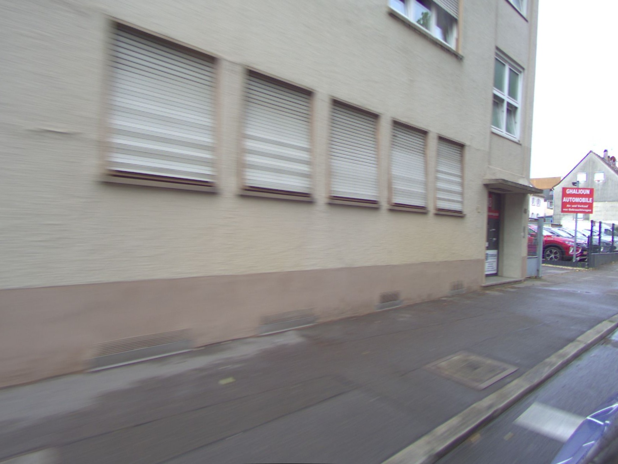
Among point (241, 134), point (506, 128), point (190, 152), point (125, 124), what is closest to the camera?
point (125, 124)

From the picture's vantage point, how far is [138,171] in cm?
360

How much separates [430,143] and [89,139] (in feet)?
18.8

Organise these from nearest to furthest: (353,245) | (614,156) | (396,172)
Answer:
(353,245)
(396,172)
(614,156)

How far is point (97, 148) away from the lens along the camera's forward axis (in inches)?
134

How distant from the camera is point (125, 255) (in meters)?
3.60

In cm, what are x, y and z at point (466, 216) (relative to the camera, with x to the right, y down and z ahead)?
(327, -32, 817)

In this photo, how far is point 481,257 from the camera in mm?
8735

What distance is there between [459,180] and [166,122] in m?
6.20

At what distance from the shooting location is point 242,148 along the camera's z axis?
14.5 feet

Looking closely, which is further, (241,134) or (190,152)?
(241,134)

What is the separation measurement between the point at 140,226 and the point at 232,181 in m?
1.13

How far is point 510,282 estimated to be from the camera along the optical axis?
32.4ft

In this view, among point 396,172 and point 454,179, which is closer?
point 396,172

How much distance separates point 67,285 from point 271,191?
2.48 m

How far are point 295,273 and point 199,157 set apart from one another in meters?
1.92

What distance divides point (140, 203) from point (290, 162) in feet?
6.42

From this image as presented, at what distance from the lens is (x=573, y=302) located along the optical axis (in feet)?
24.7

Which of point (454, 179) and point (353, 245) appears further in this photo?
point (454, 179)

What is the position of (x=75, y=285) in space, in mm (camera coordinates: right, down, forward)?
(-2070, 453, 3312)

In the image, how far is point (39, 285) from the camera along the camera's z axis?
3.13 meters

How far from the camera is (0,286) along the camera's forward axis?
2940mm

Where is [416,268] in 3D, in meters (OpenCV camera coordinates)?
(1.92, 0.63, 6.97)
